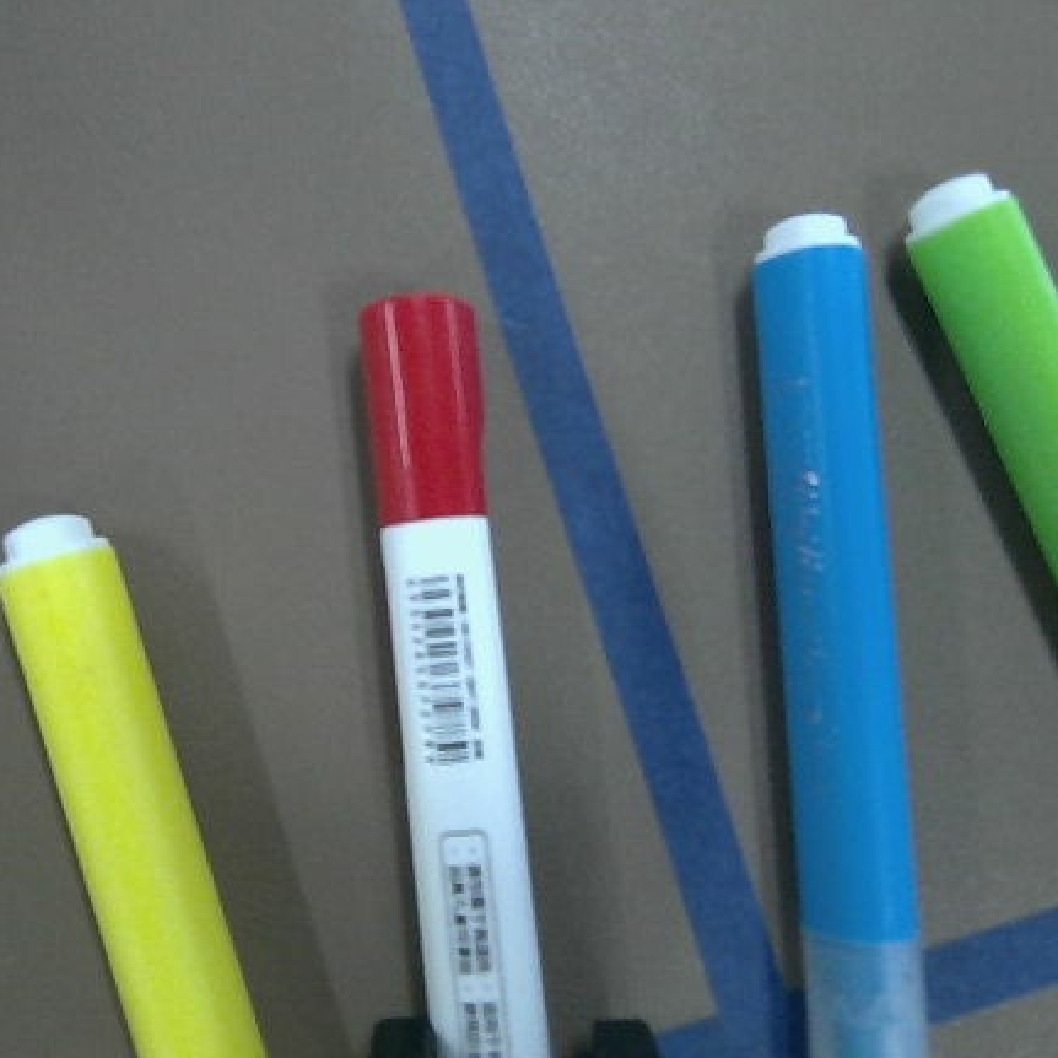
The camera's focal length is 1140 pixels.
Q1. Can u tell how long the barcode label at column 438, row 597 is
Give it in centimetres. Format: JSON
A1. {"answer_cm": 2.4}

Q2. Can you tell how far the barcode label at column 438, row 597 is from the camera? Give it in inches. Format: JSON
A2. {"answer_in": 5.9}

